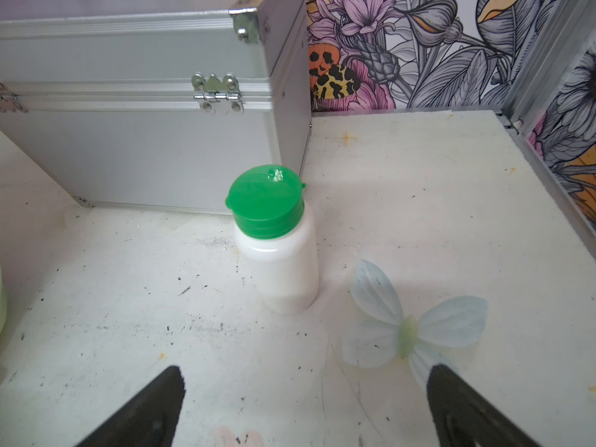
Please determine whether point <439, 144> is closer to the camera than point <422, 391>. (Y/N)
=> N
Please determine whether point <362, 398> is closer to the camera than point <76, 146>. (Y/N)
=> Y
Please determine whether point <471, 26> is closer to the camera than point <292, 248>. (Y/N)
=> N
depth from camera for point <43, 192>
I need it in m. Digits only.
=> 0.327
